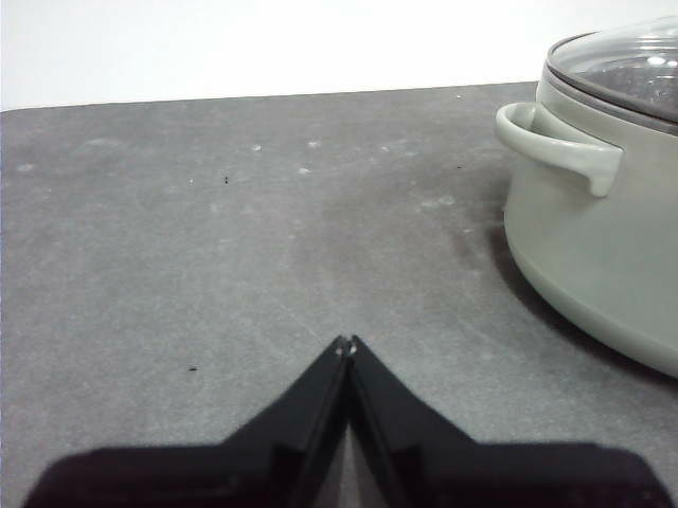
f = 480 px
Pixel (645, 394) closer than 10 centimetres to the lens? Reply YES or NO.
Answer:
NO
Pixel (295, 138) or pixel (170, 74): which one is nearer the camera?
Answer:
pixel (295, 138)
Please identify which of pixel (478, 350) and pixel (54, 431) is nearest the camera.
Answer:
pixel (54, 431)
pixel (491, 413) or pixel (89, 265) nearer to camera
Answer:
pixel (491, 413)
Any idea how far pixel (54, 431) is from pixel (295, 138) (centimeters)? Say it as you would aloud.
Answer:
forty-one centimetres
